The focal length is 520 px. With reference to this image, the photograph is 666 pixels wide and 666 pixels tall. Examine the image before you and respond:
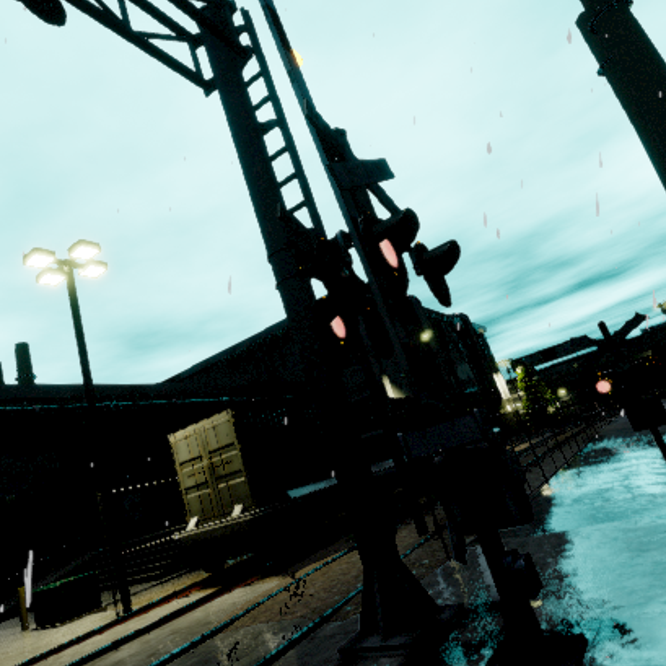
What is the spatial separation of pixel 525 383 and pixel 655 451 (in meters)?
58.9

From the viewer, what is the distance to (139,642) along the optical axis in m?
8.93

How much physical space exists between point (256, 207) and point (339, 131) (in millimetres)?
1870

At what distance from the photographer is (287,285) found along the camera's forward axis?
21.6 feet

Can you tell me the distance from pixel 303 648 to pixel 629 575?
3627 mm

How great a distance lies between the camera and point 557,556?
7370 millimetres

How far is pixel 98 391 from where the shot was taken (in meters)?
30.0

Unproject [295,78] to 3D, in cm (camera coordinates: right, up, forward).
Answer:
(-40, 253, 511)

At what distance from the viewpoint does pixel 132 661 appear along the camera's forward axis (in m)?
7.70

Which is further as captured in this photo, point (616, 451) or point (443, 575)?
point (616, 451)

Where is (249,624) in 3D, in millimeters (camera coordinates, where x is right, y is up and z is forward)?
(-1339, -4502, 8062)

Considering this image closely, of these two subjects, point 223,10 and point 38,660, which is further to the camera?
point 38,660

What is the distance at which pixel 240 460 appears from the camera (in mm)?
13461

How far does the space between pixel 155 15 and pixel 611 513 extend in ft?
37.3

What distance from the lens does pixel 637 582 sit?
562 cm

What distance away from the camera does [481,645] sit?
500cm

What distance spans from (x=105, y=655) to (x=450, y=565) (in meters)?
6.02

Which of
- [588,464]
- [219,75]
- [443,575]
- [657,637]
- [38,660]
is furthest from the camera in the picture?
[588,464]

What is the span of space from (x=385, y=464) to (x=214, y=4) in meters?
16.0

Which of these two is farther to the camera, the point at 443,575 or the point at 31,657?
the point at 31,657

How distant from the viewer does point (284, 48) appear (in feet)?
17.1

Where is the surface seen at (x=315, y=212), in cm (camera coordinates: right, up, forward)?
(-30, 170, 726)

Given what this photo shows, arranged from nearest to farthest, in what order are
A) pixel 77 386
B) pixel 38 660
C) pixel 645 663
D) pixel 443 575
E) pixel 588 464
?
pixel 645 663
pixel 443 575
pixel 38 660
pixel 588 464
pixel 77 386
